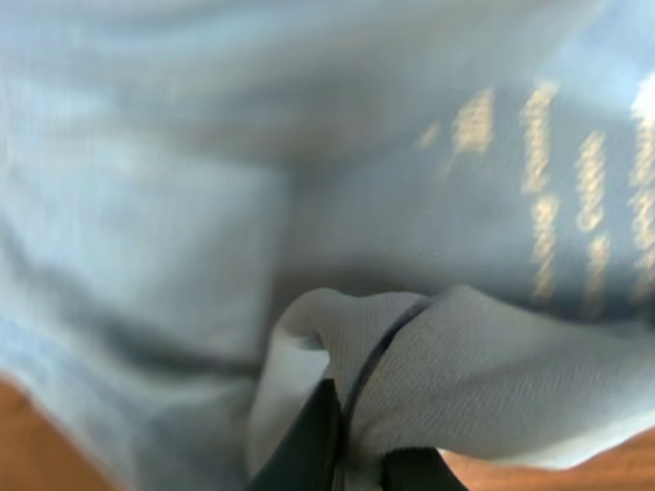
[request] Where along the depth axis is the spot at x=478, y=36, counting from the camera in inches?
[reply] 5.8
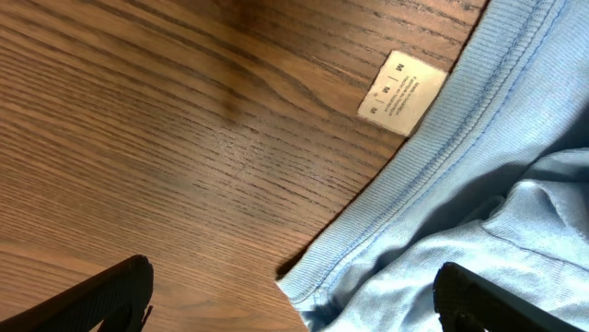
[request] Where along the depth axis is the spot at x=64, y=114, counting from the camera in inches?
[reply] 4.9
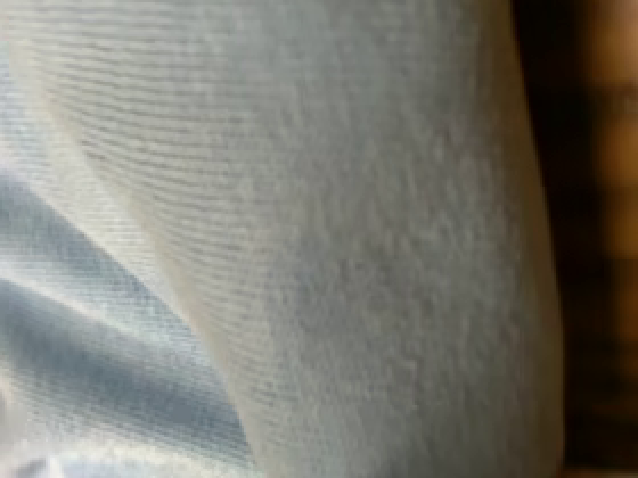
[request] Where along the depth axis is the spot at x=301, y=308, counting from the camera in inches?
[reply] 3.0
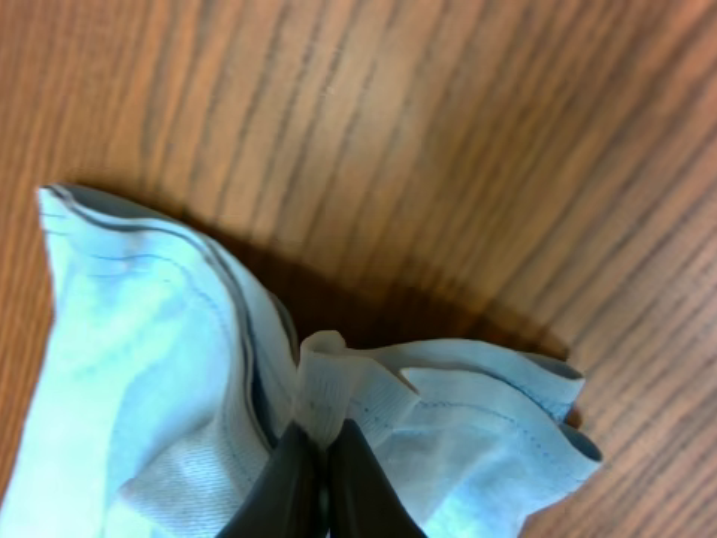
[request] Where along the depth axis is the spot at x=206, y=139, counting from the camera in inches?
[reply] 5.7
